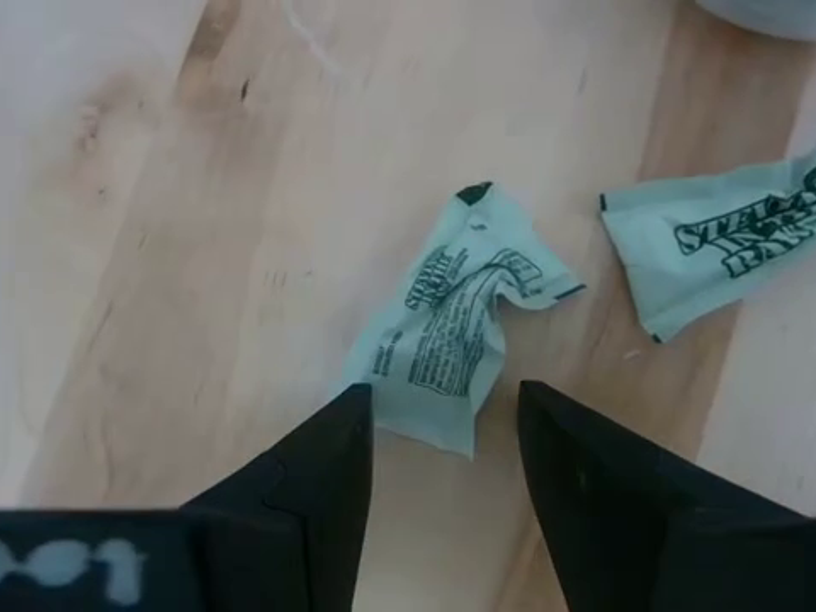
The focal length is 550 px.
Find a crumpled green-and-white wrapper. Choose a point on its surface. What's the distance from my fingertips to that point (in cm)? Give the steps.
Where the fingertips would meet: at (451, 408), depth ~ 11.0 cm
Crumpled green-and-white wrapper: at (451, 320), depth ~ 10.3 cm
Forward = object depth - fingertip depth = 10.3 - 11.0 = -0.7 cm
Right of the fingertips ~ -0.1 cm
Down from the fingertips ~ -1.7 cm
Distance = sqrt(forward**2 + right**2 + down**2) = sqrt((-0.7)**2 + (-0.1)**2 + (-1.7)**2) = 1.8 cm
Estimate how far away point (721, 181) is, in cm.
9.8
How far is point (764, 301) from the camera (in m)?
0.103
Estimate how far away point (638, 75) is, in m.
0.110
